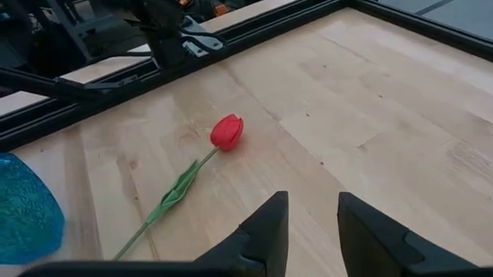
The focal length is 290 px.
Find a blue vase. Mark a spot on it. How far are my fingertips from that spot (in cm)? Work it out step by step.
Where the fingertips would meet: pixel (315, 201), depth ≈ 10.9 cm
Blue vase: pixel (21, 216), depth ≈ 25.5 cm
Forward = object depth - fingertip depth = 25.5 - 10.9 = 14.6 cm
Right of the fingertips ≈ -24.8 cm
Down from the fingertips ≈ 3.9 cm
Total distance = sqrt(forward^2 + right^2 + down^2) = sqrt(14.6^2 + (-24.8)^2 + 3.9^2) = 29.0 cm
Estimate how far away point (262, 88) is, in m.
0.44
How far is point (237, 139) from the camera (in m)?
0.35
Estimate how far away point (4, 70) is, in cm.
36.0
